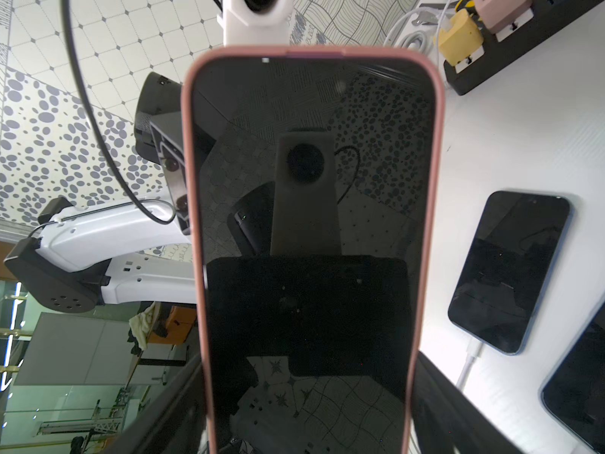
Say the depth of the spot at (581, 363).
199 millimeters.
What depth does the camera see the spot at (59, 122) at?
520 millimeters.
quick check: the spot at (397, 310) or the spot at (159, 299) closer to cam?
The spot at (397, 310).
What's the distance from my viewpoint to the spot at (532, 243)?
242 millimeters.
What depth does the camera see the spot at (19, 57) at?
456 millimeters.
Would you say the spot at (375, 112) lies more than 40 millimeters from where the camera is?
Yes.
